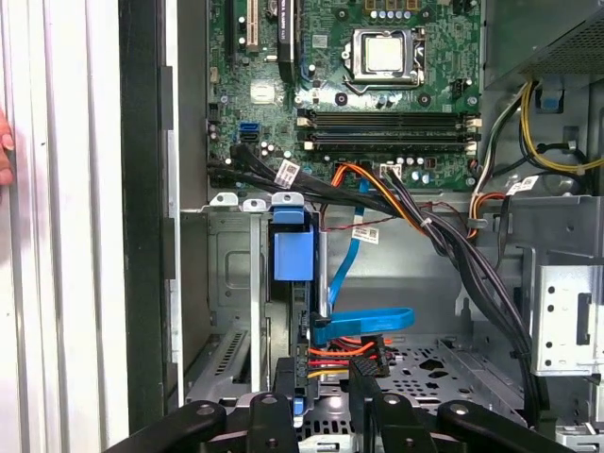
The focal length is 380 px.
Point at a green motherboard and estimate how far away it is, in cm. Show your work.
Position in the image: (374, 71)
Edges: (209, 92), (480, 95)
Size in the image = √((480 - 209)² + (95 - 92)²) = 271 px
Actual size ≈ 24.6 cm
Distance from the camera = focal length · actual size / size in the image = 380 · 24.6 / 271 = 34.5 cm
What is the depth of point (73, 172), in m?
0.359
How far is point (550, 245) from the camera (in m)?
0.242
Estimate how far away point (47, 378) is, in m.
0.371
